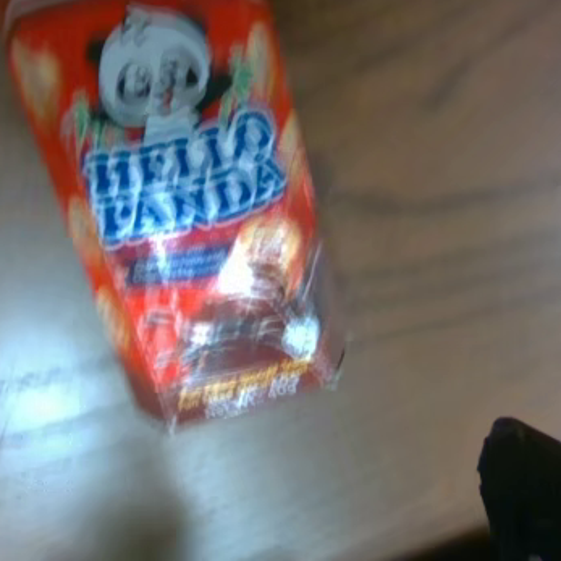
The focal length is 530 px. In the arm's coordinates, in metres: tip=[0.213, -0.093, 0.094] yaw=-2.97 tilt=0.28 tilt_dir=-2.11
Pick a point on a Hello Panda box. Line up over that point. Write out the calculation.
Hello Panda box: pixel (147, 60)
Spot straight below the gripper: (184, 337)
Gap right in the picture ≈ -0.009 m
Gap up in the picture ≈ 0.077 m
Picture right, in the arm's axes = (cos(yaw), sin(yaw)) = (cos(-2.97), sin(-2.97)) = (-0.985, -0.171)
Picture up, in the arm's axes = (-sin(yaw), cos(yaw)) = (0.171, -0.985)
Move = gap right × picture right + gap up × picture up = -0.009 × (-0.985, -0.171) + 0.077 × (0.171, -0.985) = (0.022, -0.074) m
Target = tip + move = (0.213, -0.093) + (0.022, -0.074) = (0.235, -0.167) m
Distance to move = √(0.022² + (-0.074)²) = 0.077 m
Already lined up (within 0.02 m)? 0.077 ≥ 0.02, so no
